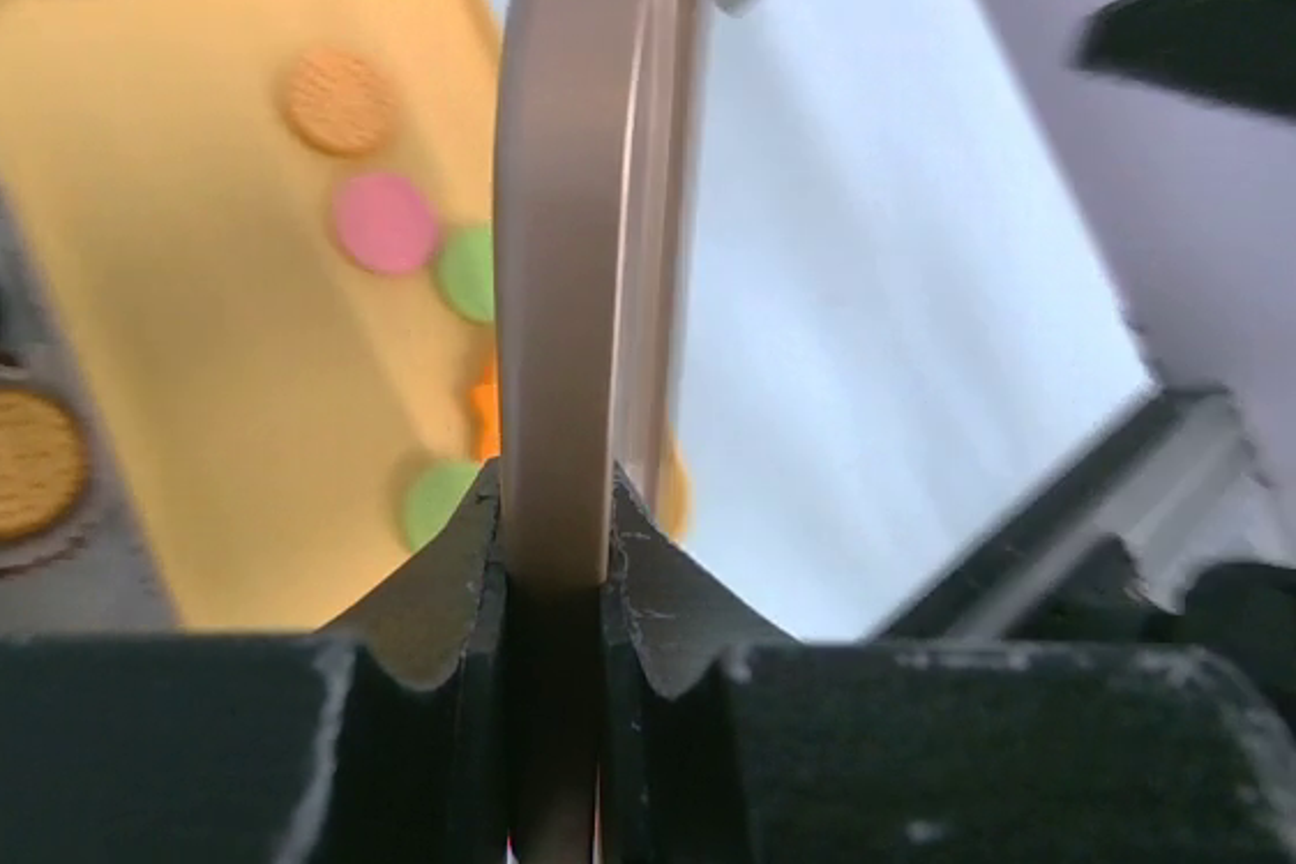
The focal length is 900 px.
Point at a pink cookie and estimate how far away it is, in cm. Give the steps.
Location: (386, 226)
Opposite edges: (333, 223), (436, 223)
Span in pixels = 436 - 333 = 103 px
Real span: about 4.4 cm
Distance = focal length * real span / span in pixels = 900 * 4.4 / 103 = 38.4 cm
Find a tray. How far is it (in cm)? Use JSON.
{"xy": [273, 383], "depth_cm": 34.8}
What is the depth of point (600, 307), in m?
0.084
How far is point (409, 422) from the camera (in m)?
0.371
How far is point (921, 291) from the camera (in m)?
0.546
